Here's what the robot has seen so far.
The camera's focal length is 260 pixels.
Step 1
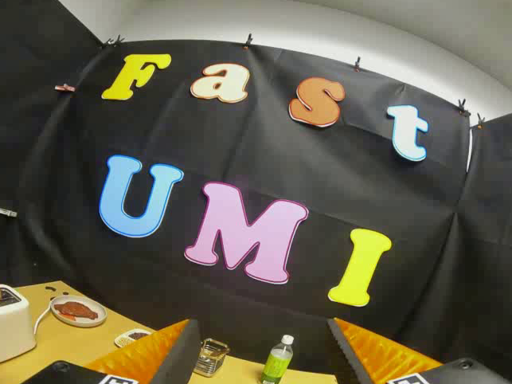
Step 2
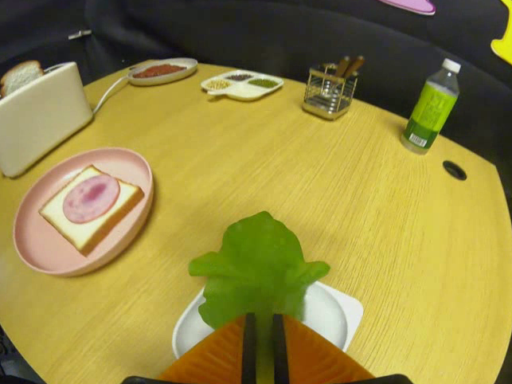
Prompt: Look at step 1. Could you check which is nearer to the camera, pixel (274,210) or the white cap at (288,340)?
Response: The white cap at (288,340).

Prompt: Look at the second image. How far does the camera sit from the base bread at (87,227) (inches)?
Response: Roughly 9.3 inches.

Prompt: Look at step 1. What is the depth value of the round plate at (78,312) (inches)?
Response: Roughly 23.7 inches.

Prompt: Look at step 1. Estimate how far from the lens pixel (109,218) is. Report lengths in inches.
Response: Roughly 33.3 inches.

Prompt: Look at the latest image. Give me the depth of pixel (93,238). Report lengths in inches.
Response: Roughly 9.1 inches.

